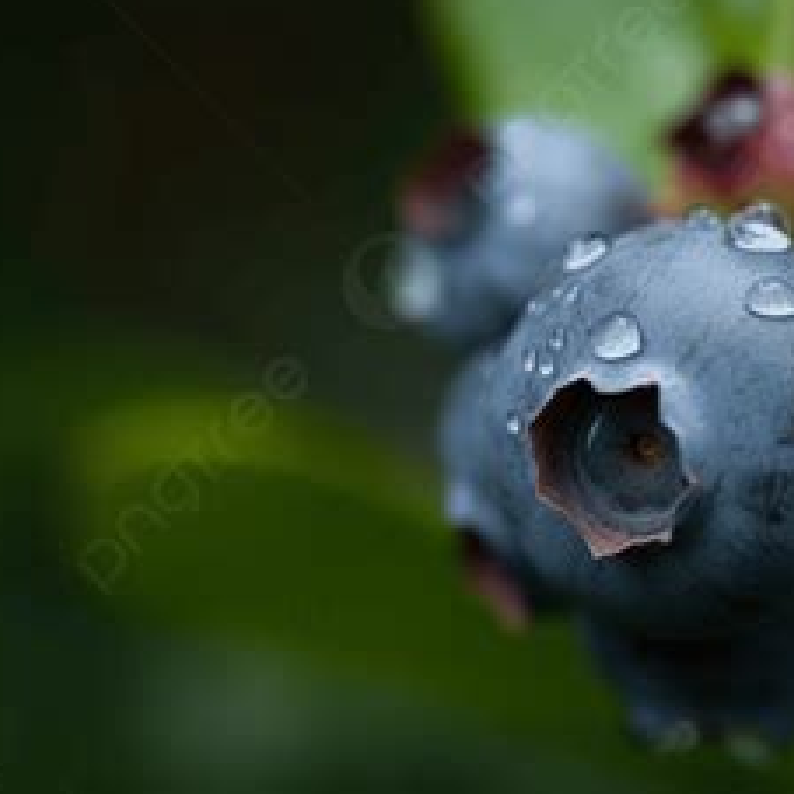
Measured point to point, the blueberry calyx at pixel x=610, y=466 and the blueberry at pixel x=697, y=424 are 5 mm apart.
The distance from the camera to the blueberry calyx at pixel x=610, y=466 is 115 mm.
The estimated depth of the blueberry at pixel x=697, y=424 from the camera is 112 mm.
